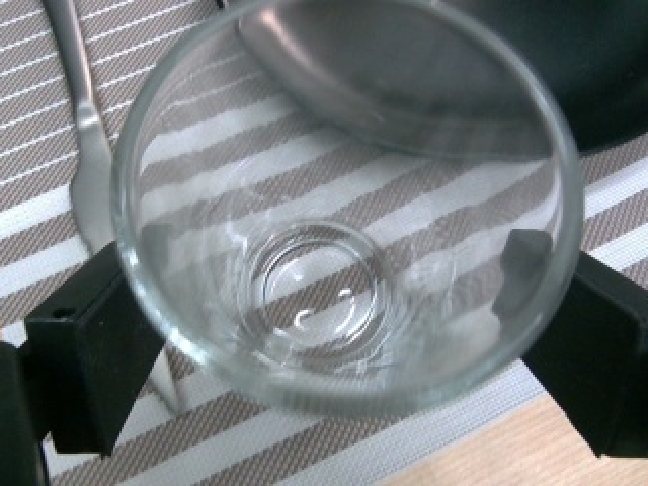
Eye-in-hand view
Compared with point (574, 118), is point (79, 21) closer to the camera? Return a boolean.
false
Need depth of point (351, 274) from the camera. Report lengths in inches. A rough figure will do. Don't use digits.
six inches
Need depth of point (537, 65) from the camera. Report lengths in inches. A rough figure will do. Don't use digits.
seven inches
